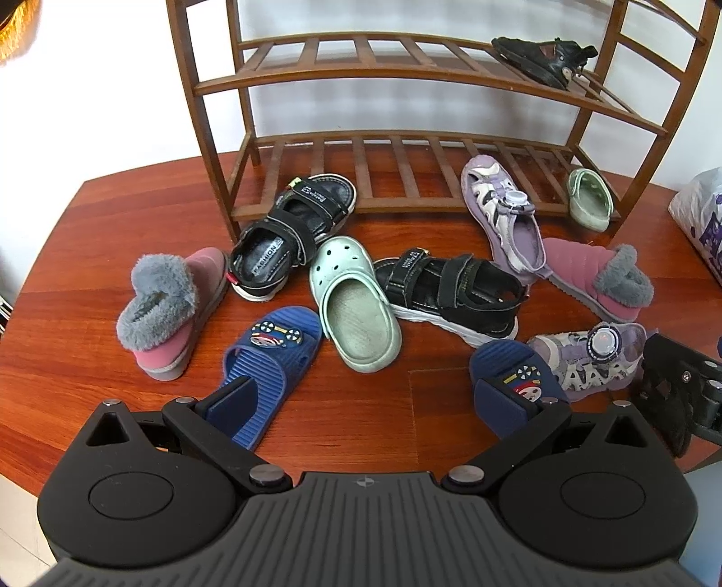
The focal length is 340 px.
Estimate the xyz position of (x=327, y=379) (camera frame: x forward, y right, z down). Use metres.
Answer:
(0.367, -0.046, 0.090)

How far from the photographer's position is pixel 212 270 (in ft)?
1.293

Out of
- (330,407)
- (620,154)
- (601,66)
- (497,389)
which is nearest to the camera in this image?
(497,389)

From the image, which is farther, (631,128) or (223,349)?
(631,128)

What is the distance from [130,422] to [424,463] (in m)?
0.308

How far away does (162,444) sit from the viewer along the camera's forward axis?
81 mm

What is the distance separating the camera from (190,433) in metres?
0.074

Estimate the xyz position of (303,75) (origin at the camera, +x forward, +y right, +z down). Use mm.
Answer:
(285, -66, -225)

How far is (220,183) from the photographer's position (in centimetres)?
39.0

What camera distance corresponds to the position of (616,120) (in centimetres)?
54.8

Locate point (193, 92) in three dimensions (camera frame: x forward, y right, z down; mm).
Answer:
(273, -184, -216)

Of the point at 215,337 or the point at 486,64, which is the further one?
the point at 486,64

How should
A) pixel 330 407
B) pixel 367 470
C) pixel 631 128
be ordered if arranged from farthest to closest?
pixel 631 128 → pixel 330 407 → pixel 367 470

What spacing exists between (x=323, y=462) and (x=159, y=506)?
0.301 m

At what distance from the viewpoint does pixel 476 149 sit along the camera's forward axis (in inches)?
22.18

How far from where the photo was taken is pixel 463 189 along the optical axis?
1.460 feet

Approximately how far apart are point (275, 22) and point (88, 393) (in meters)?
0.632

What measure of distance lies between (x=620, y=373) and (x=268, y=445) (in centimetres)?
41.6

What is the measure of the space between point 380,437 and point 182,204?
19.94 inches

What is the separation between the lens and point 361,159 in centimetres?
52.3

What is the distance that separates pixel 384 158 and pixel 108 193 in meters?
0.606

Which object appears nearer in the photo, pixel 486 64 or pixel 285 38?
pixel 285 38

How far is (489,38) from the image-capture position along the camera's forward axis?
443mm
